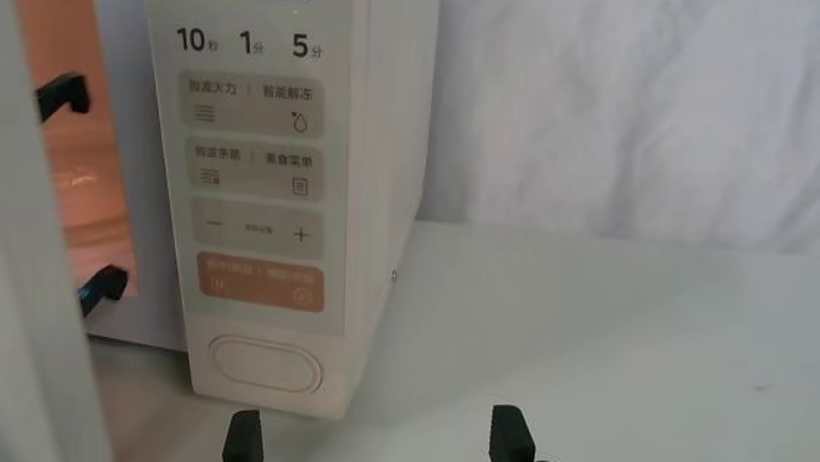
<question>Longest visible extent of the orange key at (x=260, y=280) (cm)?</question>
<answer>Roughly 5.8 cm.</answer>
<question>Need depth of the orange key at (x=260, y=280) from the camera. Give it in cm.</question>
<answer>Roughly 25.4 cm.</answer>
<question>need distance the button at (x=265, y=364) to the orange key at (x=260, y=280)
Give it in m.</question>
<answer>Roughly 0.047 m.</answer>
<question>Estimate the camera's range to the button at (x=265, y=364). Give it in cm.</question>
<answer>Roughly 27.5 cm.</answer>
